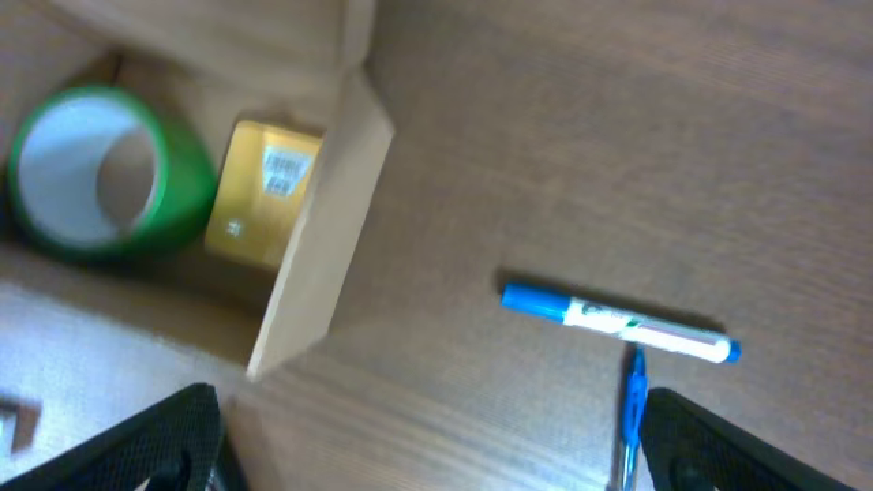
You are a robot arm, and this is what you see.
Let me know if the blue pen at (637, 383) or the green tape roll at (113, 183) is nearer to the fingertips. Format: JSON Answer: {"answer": "blue pen"}
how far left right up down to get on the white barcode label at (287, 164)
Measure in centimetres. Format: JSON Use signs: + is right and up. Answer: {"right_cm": -8.8, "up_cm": 0.5}
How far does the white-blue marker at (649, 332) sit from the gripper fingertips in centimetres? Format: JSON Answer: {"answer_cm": 20.2}
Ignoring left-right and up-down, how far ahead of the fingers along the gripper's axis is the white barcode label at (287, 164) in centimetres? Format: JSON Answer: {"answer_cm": 18.6}
